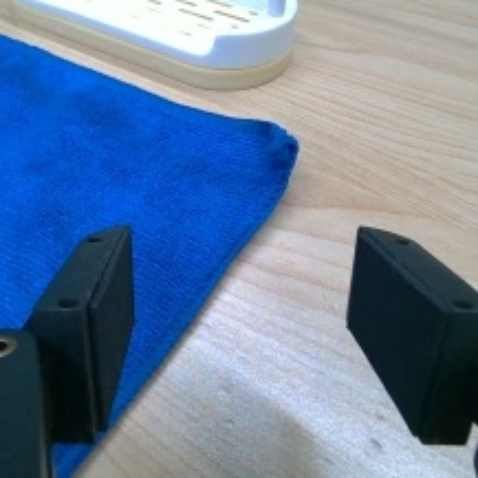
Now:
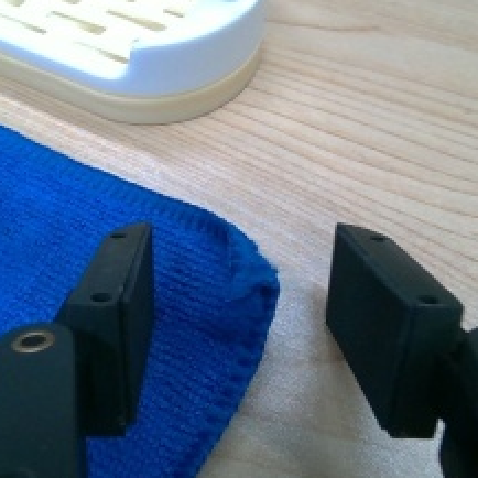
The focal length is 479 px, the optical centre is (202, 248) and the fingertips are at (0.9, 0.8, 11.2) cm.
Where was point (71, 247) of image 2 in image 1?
[172, 141]
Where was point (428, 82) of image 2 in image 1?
[396, 81]
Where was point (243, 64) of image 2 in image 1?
[281, 57]
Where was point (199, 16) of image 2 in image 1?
[257, 23]
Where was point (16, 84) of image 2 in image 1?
[131, 64]
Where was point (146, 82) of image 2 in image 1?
[221, 58]
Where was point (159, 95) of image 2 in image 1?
[229, 68]
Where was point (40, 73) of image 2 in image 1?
[150, 54]
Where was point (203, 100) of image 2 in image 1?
[255, 75]
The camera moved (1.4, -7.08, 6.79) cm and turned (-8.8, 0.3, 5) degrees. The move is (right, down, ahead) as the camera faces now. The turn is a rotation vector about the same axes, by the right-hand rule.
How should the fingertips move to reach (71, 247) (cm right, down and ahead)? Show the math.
Match in image 1: (172, 141)
Lens distortion: small
Without the rotation = (172, 141) rotated by (8.8, -0.3, -5) degrees = (155, 64)
Shift in y = 64 - 247 = -183 px
Pixels from centre = 64 - 248 = -184 px
Depth = (focal length * move down - pixels from centre * move ahead) / shift = (479 * (-7.08) - (-184) * 6.79) / (-183) = (-3391.32 - (-1249.36)) / (-183) = -2141.96 / (-183) = 11.7 cm
Right of the camera = (x - centre x) * depth / focal length = (71 - 202) * 11.7 / 479 = -3.2 cm
Down from the camera = (y - centre y) * depth / focal length = (247 - 248) * 11.7 / 479 = 0.0 cm
From the fingertips = (right, down, depth) - fingertips = (-3.2, 0.0, 11.7) - (0.9, 0.8, 11.2) = (-4.1, -0.8, 0.5) cm
Between the fingers? maybe
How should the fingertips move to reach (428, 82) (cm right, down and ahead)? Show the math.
Match in image 1: (396, 81)
Lens distortion: small
Without the rotation = (396, 81) rotated by (8.8, -0.3, -5) degrees = (387, -24)
Shift in y = -24 - 82 = -106 px
Pixels from centre = -24 - 248 = -272 px
Depth = (focal length * move down - pixels from centre * move ahead) / shift = (479 * (-7.08) - (-272) * 6.79) / (-106) = (-3391.32 - (-1846.88)) / (-106) = -1544.44 / (-106) = 14.6 cm
Right of the camera = (x - centre x) * depth / focal length = (428 - 202) * 14.6 / 479 = 6.9 cm
Down from the camera = (y - centre y) * depth / focal length = (82 - 248) * 14.6 / 479 = -5.1 cm
From the fingertips = (right, down, depth) - fingertips = (6.9, -5.1, 14.6) - (0.9, 0.8, 11.2) = (6.0, -5.9, 3.4) cm
Between the fingers? no
